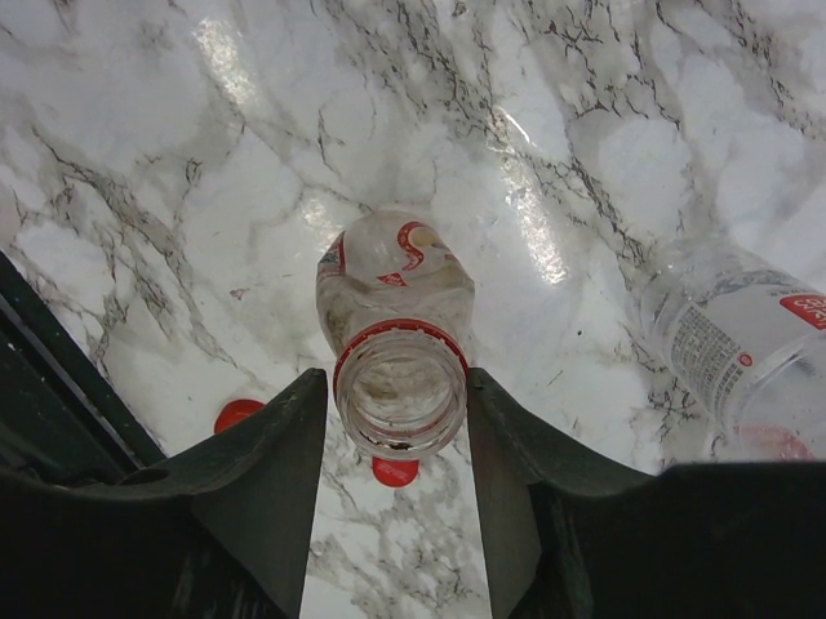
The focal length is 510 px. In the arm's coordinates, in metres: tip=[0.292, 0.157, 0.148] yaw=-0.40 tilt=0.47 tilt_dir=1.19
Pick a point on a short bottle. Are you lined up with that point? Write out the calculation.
Short bottle: at (420, 405)
Spot straight below the gripper: (395, 379)
Gap right in the image: about 0.007 m
Gap up in the image: about -0.007 m
Image right, in the arm's axes = (cos(yaw), sin(yaw)) = (cos(-0.40), sin(-0.40)) = (0.921, -0.389)
Image up, in the arm's axes = (-sin(yaw), cos(yaw)) = (0.389, 0.921)
Move = gap right * image right + gap up * image up = 0.007 * (0.921, -0.389) + (-0.007) * (0.389, 0.921) = (0.004, -0.009) m
Goal = tip + move = (0.292, 0.157) + (0.004, -0.009) = (0.296, 0.148) m
Distance to move = sqrt(0.004^2 + (-0.009)^2) = 0.010 m
Lined up (within 0.02 m)? 0.010 < 0.02, so yes
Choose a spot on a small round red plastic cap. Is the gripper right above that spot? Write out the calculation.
Small round red plastic cap: at (394, 473)
Spot straight below the gripper: (395, 379)
Gap right in the image: about -0.011 m
Gap up in the image: about -0.145 m
Image right, in the arm's axes = (cos(yaw), sin(yaw)) = (cos(-0.40), sin(-0.40)) = (0.921, -0.389)
Image up, in the arm's axes = (-sin(yaw), cos(yaw)) = (0.389, 0.921)
Move = gap right * image right + gap up * image up = -0.011 * (0.921, -0.389) + (-0.145) * (0.389, 0.921) = (-0.067, -0.129) m
Goal = tip + move = (0.292, 0.157) + (-0.067, -0.129) = (0.225, 0.028) m
Distance to move = sqrt((-0.067)^2 + (-0.129)^2) = 0.145 m
Lined up (within 0.02 m)? 0.145 >= 0.02, so no
